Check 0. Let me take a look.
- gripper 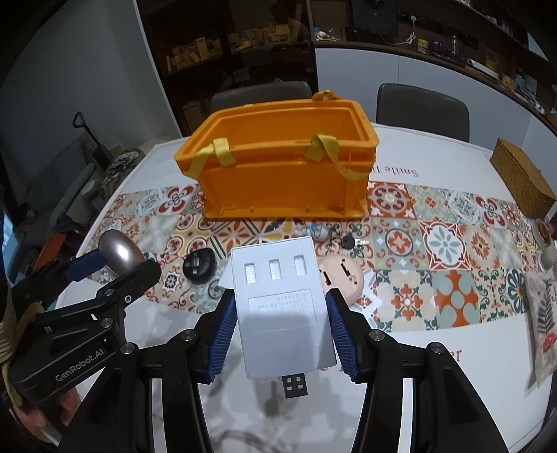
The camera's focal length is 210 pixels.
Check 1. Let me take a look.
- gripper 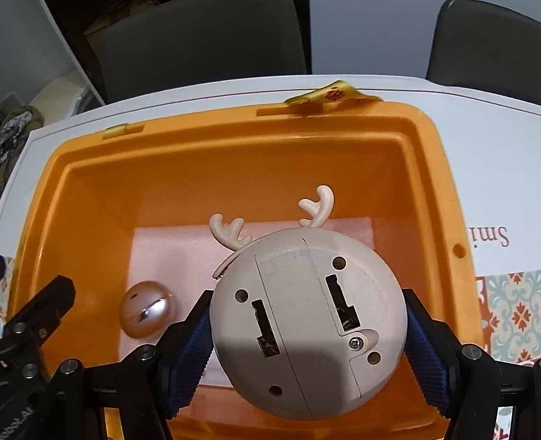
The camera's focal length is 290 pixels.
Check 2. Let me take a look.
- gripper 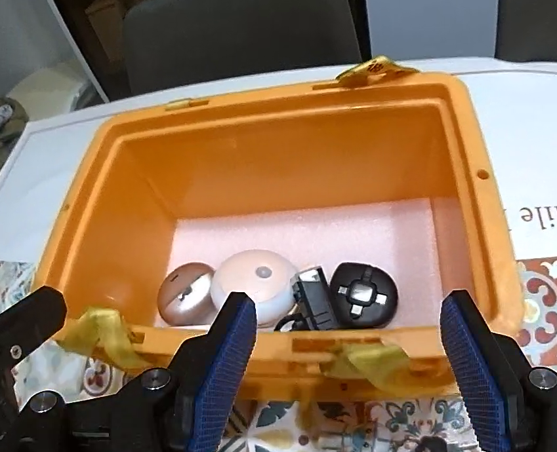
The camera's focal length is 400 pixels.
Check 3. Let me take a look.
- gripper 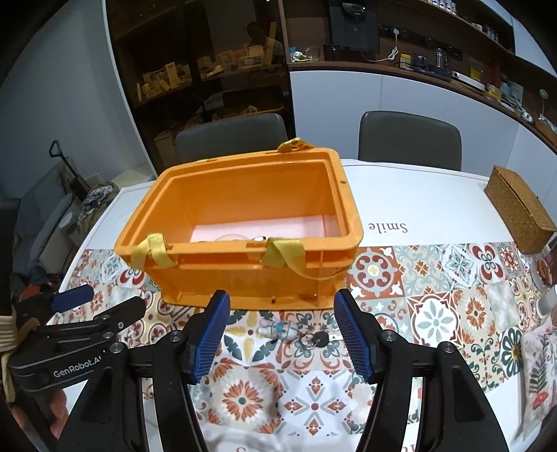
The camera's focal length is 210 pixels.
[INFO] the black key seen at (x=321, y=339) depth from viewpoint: 10.1 in
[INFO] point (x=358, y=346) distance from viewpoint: 3.1 in
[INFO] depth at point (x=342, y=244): 7.1 in
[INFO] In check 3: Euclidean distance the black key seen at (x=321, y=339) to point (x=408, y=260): 7.9 in
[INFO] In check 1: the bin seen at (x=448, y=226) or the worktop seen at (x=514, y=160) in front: the bin
